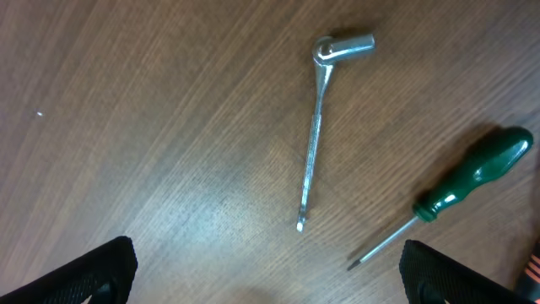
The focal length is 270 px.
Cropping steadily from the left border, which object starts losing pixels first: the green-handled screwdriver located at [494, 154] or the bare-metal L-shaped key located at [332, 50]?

the bare-metal L-shaped key

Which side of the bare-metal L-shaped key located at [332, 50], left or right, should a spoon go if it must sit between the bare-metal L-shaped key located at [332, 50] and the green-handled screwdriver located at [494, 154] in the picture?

right

